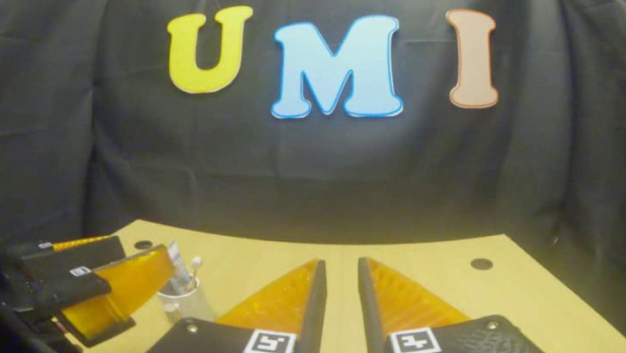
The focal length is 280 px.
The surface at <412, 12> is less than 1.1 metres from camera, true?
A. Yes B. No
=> A
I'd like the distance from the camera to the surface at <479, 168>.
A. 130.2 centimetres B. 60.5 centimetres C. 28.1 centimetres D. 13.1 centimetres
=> B
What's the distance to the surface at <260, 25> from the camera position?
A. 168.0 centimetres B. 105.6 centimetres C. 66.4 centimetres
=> C
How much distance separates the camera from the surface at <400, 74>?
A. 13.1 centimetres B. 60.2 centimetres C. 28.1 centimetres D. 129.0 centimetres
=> B
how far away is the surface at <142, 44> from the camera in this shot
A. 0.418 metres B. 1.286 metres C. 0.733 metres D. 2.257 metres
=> C
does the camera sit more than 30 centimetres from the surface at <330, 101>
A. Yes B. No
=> A
